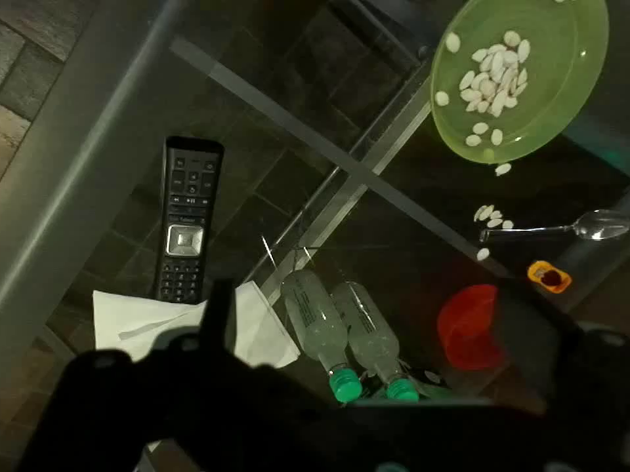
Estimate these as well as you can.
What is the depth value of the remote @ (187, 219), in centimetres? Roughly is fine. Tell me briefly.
The estimated depth of the remote @ (187, 219) from the camera is 45 centimetres.
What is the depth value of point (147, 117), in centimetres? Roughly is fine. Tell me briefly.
The estimated depth of point (147, 117) from the camera is 42 centimetres.
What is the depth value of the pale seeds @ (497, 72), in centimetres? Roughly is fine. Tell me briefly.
The estimated depth of the pale seeds @ (497, 72) from the camera is 49 centimetres.
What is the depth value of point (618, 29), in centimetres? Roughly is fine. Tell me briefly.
The estimated depth of point (618, 29) from the camera is 51 centimetres.
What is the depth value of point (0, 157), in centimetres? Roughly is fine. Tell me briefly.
The estimated depth of point (0, 157) from the camera is 107 centimetres.
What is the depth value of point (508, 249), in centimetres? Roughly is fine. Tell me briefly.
The estimated depth of point (508, 249) from the camera is 63 centimetres.
